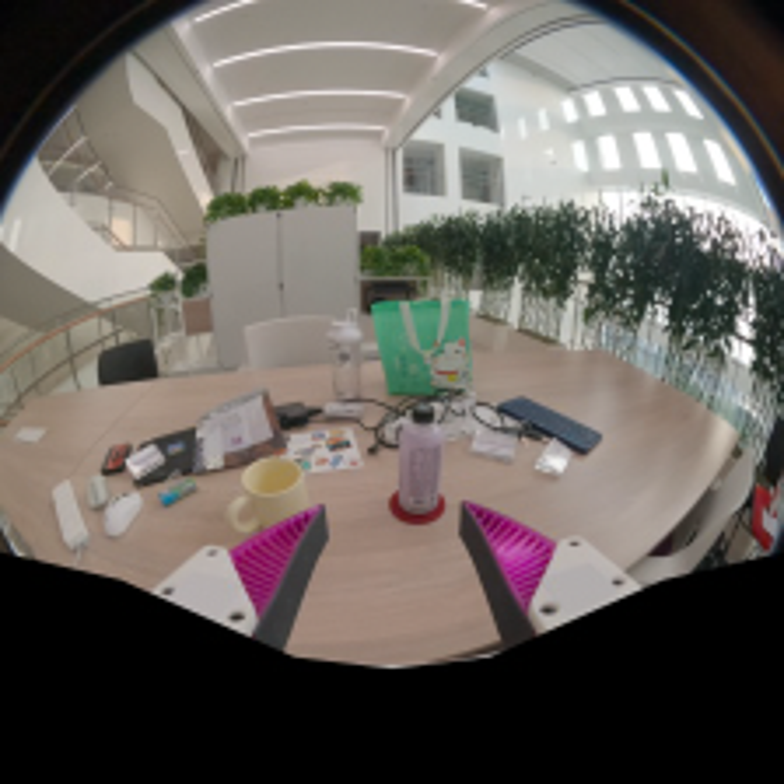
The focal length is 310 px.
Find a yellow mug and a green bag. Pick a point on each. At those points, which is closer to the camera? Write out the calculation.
Yellow mug: at (278, 502), depth ≈ 36.8 cm
Green bag: at (421, 344), depth ≈ 78.1 cm
Comparison: 36.8 < 78.1
Closer: yellow mug
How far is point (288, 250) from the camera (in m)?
2.547
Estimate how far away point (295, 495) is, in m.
0.386
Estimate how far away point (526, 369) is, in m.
1.111
